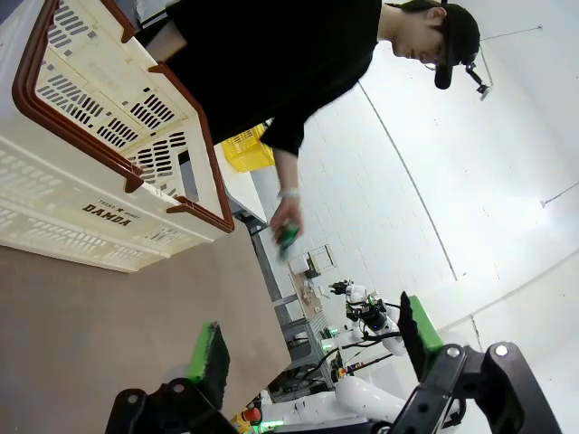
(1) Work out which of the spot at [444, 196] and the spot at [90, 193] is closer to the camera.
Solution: The spot at [90, 193]
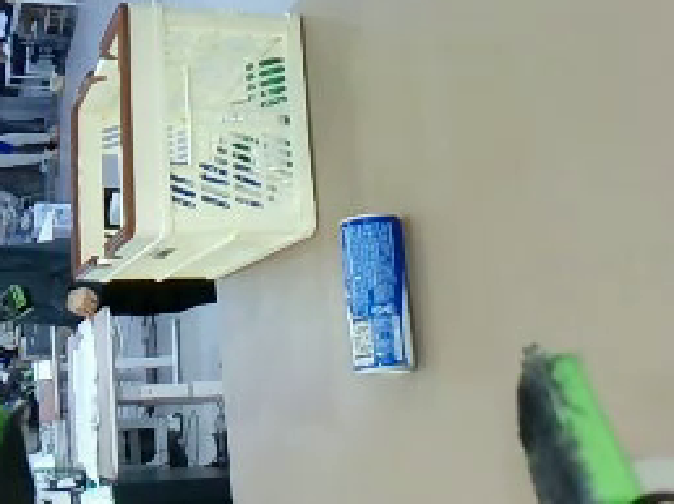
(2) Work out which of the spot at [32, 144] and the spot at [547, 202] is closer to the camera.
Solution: The spot at [547, 202]
